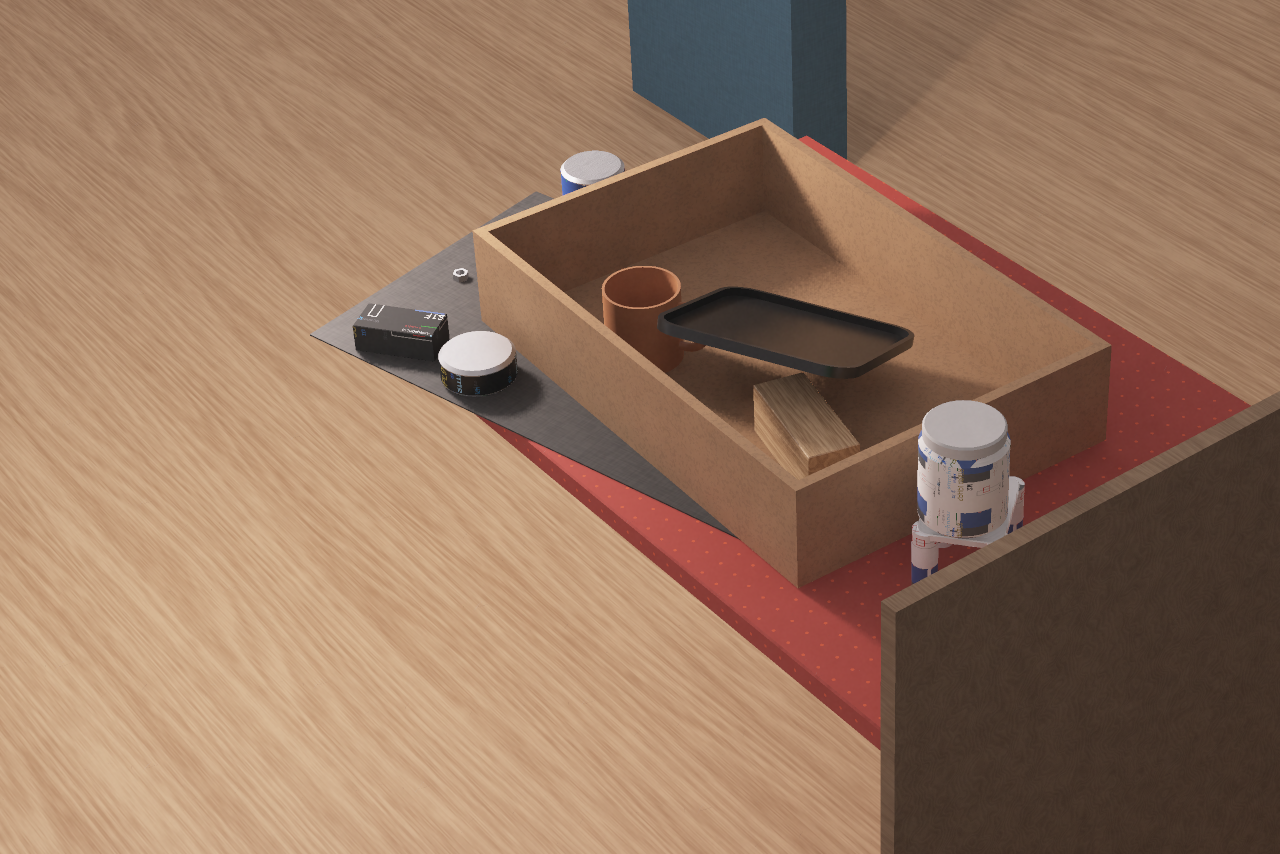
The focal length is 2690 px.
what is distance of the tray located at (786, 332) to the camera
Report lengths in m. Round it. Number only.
2.8
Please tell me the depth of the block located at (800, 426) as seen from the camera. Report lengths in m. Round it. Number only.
2.7
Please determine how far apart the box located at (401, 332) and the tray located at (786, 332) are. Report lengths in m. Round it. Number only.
0.4
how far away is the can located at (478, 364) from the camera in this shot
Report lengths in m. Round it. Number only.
2.9
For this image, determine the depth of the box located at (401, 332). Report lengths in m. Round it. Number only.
3.0
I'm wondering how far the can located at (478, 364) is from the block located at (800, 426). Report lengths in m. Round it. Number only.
0.4
